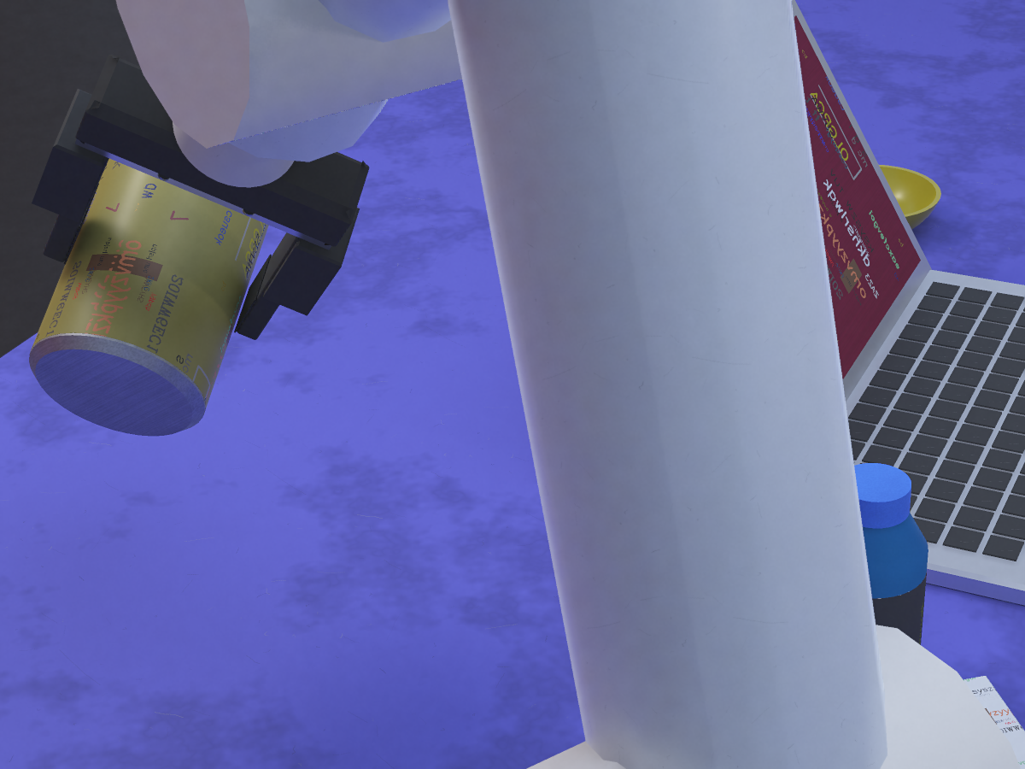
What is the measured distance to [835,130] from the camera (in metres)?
1.140

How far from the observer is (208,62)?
1.947 ft

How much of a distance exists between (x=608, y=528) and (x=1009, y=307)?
71.5 cm

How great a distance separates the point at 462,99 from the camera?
4.871 ft

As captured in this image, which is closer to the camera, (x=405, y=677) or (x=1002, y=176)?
(x=405, y=677)

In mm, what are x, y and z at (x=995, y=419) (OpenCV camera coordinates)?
(253, 19, 1035)

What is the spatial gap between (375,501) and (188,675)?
15.8 cm

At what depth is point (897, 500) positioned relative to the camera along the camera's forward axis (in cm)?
81.2

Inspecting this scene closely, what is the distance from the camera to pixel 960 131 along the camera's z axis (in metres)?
1.398

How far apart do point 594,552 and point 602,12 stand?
0.134 m

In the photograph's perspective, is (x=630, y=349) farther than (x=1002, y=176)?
No

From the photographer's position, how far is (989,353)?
1.097 m

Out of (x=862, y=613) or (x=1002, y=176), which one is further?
(x=1002, y=176)

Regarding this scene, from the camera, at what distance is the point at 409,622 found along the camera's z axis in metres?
0.924

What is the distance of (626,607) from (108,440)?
639mm

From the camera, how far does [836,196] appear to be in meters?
1.117

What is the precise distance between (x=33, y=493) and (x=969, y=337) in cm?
52.1

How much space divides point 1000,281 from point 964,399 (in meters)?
0.145

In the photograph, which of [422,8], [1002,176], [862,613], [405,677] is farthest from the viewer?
[1002,176]

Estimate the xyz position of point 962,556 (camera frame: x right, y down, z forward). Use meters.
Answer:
(0.212, 0.081, 0.932)

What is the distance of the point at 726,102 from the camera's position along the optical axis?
17.66 inches

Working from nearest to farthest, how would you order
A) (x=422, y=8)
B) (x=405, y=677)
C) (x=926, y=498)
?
(x=422, y=8) → (x=405, y=677) → (x=926, y=498)

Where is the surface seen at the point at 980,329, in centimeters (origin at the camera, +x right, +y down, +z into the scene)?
(26.5, -3.1, 112.0)
